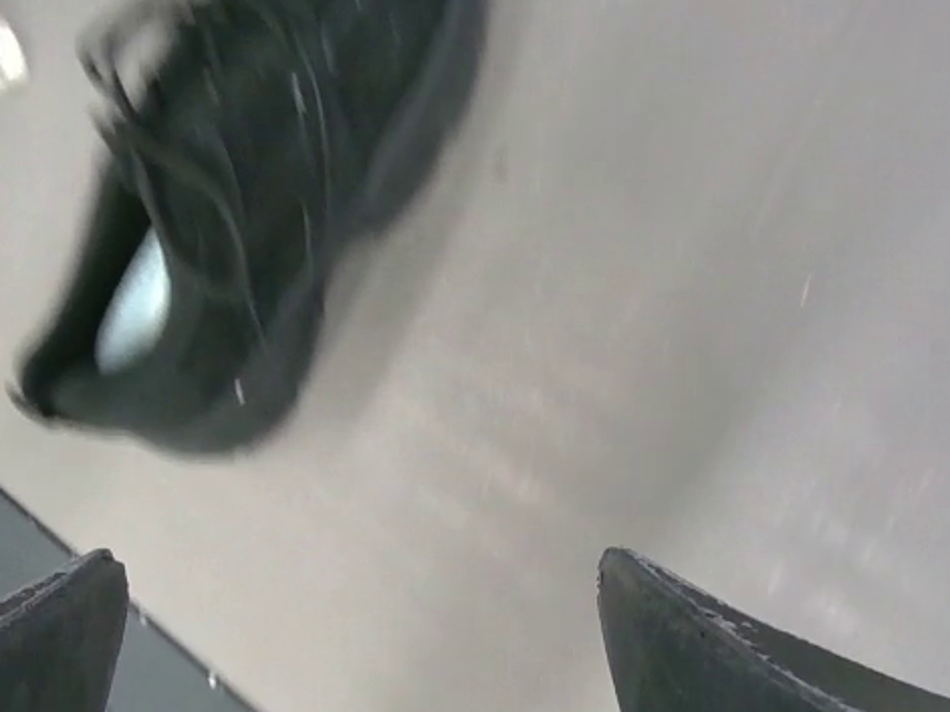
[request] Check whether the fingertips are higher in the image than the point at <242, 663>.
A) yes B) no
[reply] A
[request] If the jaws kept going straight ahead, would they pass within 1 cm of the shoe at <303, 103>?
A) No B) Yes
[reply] A
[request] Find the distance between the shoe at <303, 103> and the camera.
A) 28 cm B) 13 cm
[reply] A
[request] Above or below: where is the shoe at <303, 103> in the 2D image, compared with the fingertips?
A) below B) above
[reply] B
